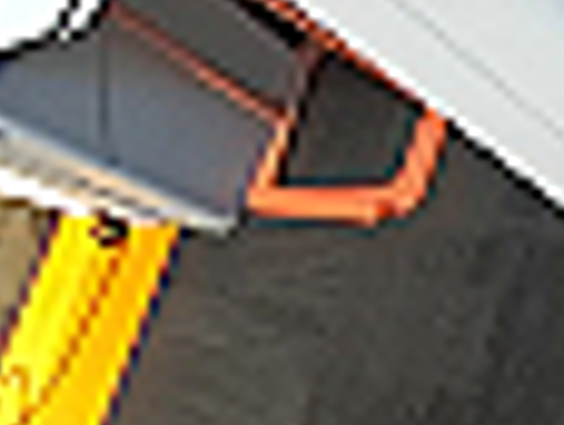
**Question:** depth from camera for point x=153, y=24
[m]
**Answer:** 1.63 m

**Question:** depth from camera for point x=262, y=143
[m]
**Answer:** 1.82 m

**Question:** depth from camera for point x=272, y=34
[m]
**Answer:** 1.83 m

